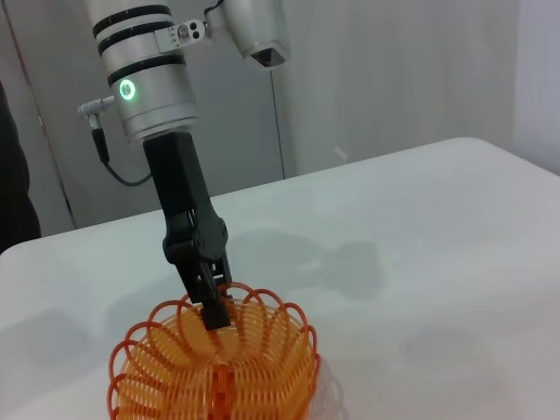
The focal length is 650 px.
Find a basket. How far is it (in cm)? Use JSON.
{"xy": [207, 405], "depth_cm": 43.6}
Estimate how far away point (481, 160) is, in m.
0.805
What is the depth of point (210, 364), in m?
0.468
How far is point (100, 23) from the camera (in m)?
0.407
